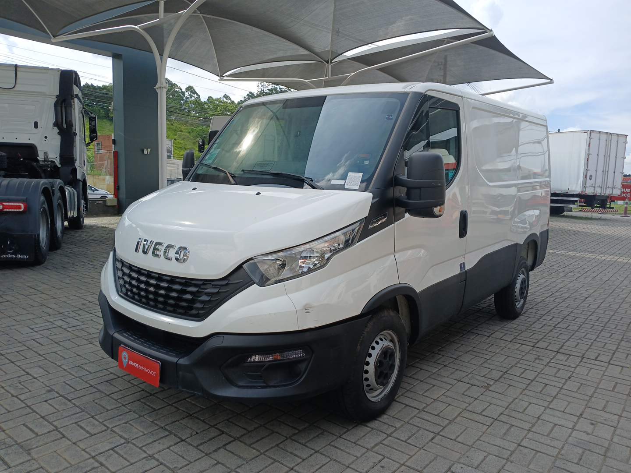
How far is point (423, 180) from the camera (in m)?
2.593
